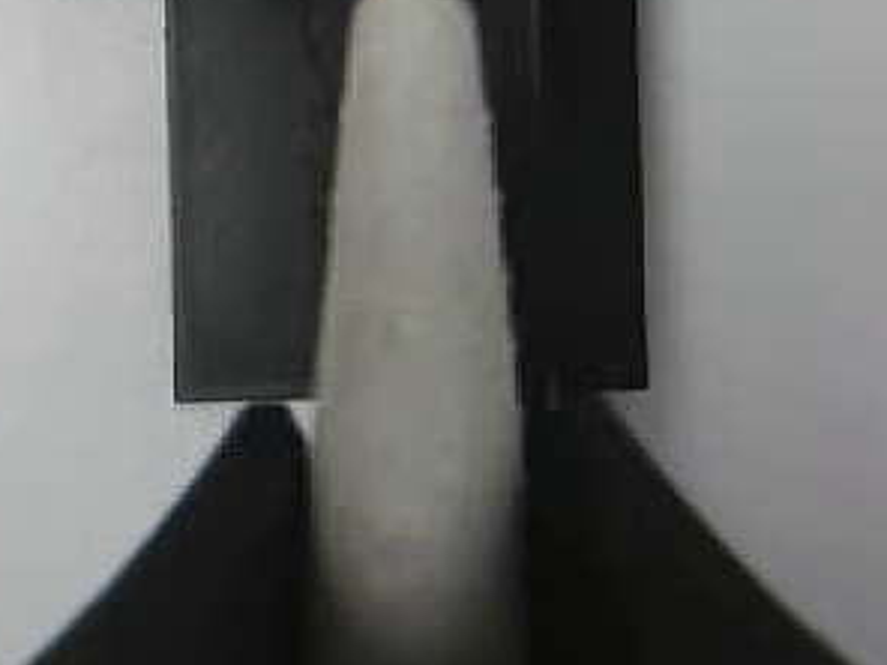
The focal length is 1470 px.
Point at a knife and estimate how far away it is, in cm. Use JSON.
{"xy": [412, 301], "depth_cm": 11.1}
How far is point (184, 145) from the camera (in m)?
0.242
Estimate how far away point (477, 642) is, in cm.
9.7
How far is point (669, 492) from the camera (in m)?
0.102
